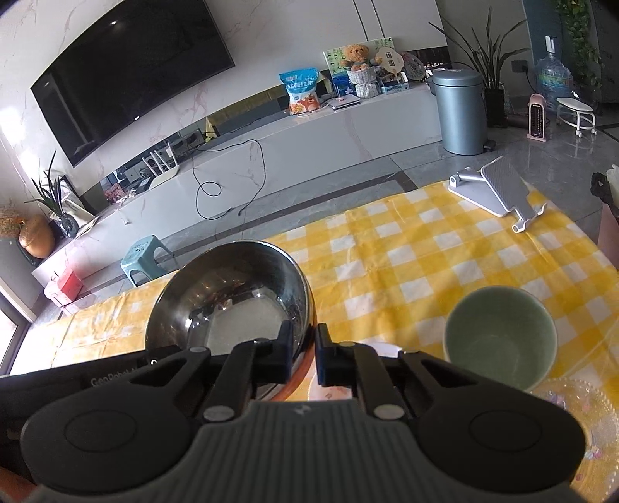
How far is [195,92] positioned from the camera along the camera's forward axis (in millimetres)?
1287

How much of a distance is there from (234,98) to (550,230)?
152.2cm

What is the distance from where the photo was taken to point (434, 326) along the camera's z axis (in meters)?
0.255

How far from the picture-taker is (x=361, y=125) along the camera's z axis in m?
1.269

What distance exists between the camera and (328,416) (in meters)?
0.055

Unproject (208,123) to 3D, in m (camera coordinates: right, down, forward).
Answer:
(-0.541, -0.772, 1.438)

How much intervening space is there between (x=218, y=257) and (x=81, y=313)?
580 millimetres

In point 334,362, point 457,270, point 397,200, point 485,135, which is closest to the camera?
point 334,362

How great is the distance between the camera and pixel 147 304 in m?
0.446

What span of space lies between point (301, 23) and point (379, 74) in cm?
48.4

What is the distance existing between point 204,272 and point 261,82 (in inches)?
57.59

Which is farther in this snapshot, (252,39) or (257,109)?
(257,109)

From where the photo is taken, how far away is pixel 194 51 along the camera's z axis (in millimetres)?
1068

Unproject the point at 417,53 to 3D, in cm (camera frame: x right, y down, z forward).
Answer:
(62.5, -114.8, 121.9)

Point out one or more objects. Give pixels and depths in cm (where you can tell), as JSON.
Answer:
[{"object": "white plate", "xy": [381, 350]}, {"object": "clear glass plate", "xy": [580, 406]}, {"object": "pale green bowl", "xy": [499, 341], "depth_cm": 20.2}, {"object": "white folding stand", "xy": [499, 186], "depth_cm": 29.7}, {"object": "large steel bowl", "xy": [232, 306], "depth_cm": 19.4}]

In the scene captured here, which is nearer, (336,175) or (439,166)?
(439,166)

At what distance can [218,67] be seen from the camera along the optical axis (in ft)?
3.753

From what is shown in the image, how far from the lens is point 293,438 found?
4.8cm
